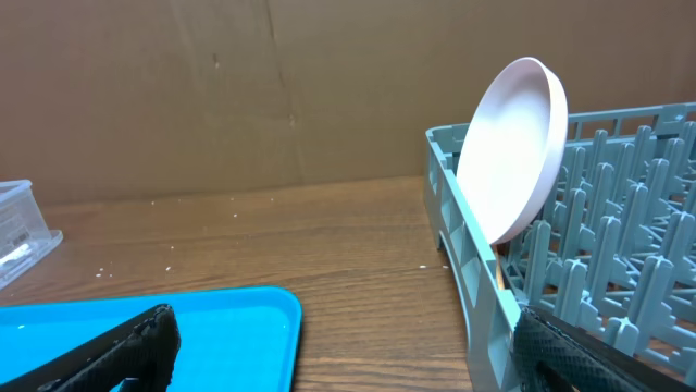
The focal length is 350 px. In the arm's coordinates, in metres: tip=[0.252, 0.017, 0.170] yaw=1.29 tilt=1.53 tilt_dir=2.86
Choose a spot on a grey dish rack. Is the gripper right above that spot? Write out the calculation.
Grey dish rack: at (603, 248)
Spot straight below the gripper: below the picture
Error right in the picture: about 0.192 m
Error up in the picture: about 0.161 m
Picture right, in the arm's axes = (cos(yaw), sin(yaw)) = (cos(1.29), sin(1.29)) = (0.277, 0.961)
Picture up, in the arm's axes = (-sin(yaw), cos(yaw)) = (-0.961, 0.277)
Move = error right * picture right + error up * picture up = 0.192 * (0.277, 0.961) + 0.161 * (-0.961, 0.277) = (-0.102, 0.229) m
Goal = tip + move = (0.252, 0.017) + (-0.102, 0.229) = (0.150, 0.246) m
Length of the move = sqrt((-0.102)^2 + 0.229^2) = 0.251 m
Lined up (within 0.02 m)? 0.251 >= 0.02, so no
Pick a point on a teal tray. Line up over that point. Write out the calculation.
Teal tray: at (237, 321)
Spot straight below the gripper: below the picture
Error right in the picture: about -0.134 m
Error up in the picture: about 0.189 m
Picture right, in the arm's axes = (cos(yaw), sin(yaw)) = (cos(1.29), sin(1.29)) = (0.277, 0.961)
Picture up, in the arm's axes = (-sin(yaw), cos(yaw)) = (-0.961, 0.277)
Move = error right * picture right + error up * picture up = -0.134 * (0.277, 0.961) + 0.189 * (-0.961, 0.277) = (-0.219, -0.076) m
Goal = tip + move = (0.252, 0.017) + (-0.219, -0.076) = (0.033, -0.059) m
Length of the move = sqrt((-0.219)^2 + (-0.076)^2) = 0.232 m
Lined up before the move (within 0.02 m)? 0.232 >= 0.02, so no
